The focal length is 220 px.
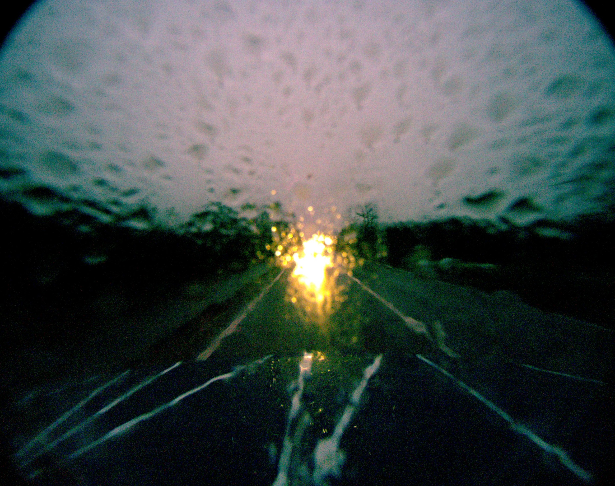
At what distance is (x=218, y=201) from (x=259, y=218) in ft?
59.0

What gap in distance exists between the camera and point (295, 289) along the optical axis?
7941 millimetres

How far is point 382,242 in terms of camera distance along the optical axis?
36581mm

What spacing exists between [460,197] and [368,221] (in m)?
35.4

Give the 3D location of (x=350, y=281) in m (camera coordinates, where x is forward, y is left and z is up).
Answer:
(9.39, -1.81, -1.55)

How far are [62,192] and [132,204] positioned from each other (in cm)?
1190

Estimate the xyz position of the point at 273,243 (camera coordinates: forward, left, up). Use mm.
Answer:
(40565, 6619, 406)

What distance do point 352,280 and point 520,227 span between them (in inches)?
1723

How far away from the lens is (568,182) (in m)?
9.58

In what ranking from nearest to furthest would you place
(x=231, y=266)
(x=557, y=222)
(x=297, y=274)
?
1. (x=297, y=274)
2. (x=231, y=266)
3. (x=557, y=222)

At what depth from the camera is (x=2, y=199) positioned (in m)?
30.0

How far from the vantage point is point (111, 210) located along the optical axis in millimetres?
51230

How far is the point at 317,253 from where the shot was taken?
3044cm

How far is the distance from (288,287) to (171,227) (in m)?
62.3

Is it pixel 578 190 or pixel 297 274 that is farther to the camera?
pixel 578 190

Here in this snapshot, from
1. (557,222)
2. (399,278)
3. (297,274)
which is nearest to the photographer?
(399,278)

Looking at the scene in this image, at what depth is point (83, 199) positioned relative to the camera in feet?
182

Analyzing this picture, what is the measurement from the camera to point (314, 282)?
9.28 metres

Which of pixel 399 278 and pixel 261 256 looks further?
pixel 261 256

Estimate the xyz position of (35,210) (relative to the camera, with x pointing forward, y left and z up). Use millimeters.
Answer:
(34116, 43087, 5503)

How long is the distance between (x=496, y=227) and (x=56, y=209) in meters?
79.7

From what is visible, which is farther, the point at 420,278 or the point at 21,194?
the point at 21,194

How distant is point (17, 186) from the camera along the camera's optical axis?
3384cm
